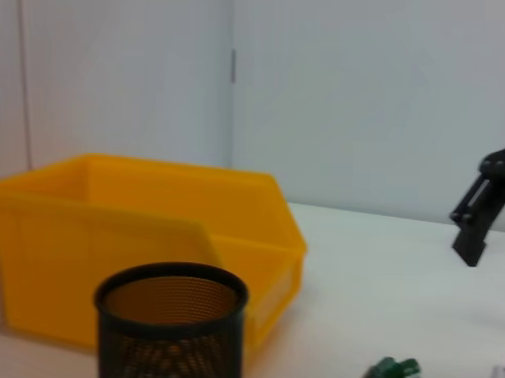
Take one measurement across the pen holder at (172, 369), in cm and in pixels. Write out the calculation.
Actual span ~ 7.4 cm
Edges: (98, 356), (242, 356)
Span in the image = 242 - 98 = 144 px
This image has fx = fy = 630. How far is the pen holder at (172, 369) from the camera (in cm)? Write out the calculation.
Distance = focal length * actual span / span in the image = 630 * 7.4 / 144 = 32.4 cm
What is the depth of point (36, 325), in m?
0.490
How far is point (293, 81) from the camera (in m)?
0.842
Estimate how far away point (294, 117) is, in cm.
85.3
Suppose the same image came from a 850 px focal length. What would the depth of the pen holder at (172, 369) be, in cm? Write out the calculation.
Distance = focal length * actual span / span in the image = 850 * 7.4 / 144 = 43.7 cm
